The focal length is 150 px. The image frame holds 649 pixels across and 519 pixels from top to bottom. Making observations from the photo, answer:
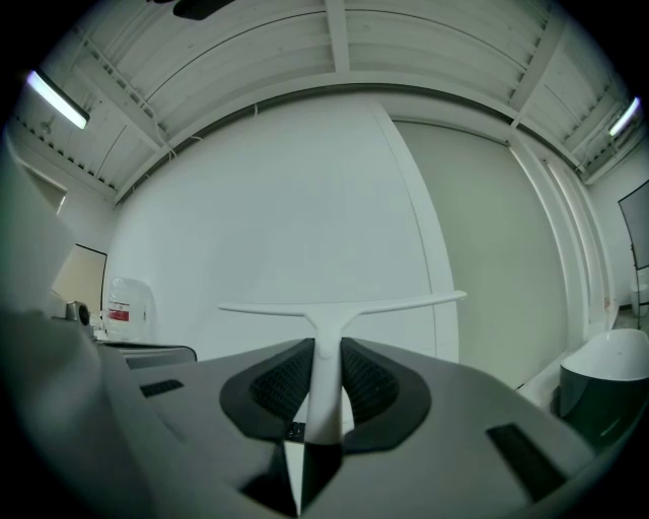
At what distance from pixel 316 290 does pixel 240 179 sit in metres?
0.737

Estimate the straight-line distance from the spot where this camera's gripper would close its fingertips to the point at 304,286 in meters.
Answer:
0.424

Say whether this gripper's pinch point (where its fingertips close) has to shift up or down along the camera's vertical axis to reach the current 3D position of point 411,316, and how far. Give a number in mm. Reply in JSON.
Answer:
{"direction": "down", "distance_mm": 133}

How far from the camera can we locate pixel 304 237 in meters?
0.573

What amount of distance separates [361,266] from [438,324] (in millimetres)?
337

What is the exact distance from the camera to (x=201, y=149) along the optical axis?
983 millimetres

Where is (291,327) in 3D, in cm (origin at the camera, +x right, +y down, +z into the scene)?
(-11.7, 23.2, 49.0)

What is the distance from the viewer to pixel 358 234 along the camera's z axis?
547 millimetres

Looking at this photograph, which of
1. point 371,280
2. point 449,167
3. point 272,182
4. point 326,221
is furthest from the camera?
point 449,167

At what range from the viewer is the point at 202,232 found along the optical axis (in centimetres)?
67.2

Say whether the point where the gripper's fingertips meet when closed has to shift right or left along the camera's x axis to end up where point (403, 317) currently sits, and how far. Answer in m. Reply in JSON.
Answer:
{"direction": "right", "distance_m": 0.258}

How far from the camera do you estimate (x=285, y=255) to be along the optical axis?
56.5 cm

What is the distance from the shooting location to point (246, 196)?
2.244 feet

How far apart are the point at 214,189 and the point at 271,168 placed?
1.272 ft

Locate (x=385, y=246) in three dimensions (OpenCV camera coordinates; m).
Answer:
(0.213, -0.047, 0.522)

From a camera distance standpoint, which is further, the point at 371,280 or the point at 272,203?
the point at 272,203

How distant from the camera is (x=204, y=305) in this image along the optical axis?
55.8 cm

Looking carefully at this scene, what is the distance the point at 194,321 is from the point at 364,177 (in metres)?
1.008

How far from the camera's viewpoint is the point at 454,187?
28.53 inches

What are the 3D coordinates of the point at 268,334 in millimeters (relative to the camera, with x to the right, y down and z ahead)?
(-204, 263, 494)

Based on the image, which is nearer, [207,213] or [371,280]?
[371,280]

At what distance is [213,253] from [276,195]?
403 mm

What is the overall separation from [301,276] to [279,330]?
0.208 metres

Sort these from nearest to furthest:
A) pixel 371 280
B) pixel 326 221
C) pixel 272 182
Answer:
1. pixel 371 280
2. pixel 326 221
3. pixel 272 182

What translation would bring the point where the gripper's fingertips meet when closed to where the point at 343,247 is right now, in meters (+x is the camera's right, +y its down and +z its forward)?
(0.069, -0.096, 0.435)

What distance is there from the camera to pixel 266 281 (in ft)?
1.797

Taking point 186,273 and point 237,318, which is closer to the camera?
point 237,318
